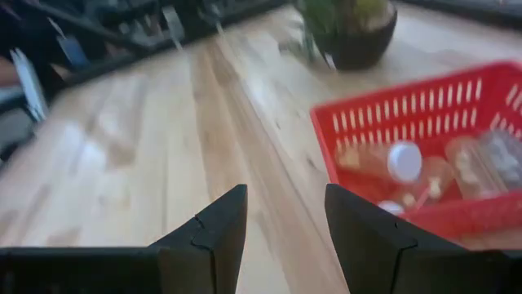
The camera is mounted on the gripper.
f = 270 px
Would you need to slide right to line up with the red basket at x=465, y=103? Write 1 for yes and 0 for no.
1

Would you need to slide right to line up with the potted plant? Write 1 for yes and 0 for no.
1

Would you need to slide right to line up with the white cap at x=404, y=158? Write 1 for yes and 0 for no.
1

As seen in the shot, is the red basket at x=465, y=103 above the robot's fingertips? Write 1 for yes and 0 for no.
1

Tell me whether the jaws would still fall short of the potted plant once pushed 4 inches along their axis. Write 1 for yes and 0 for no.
1

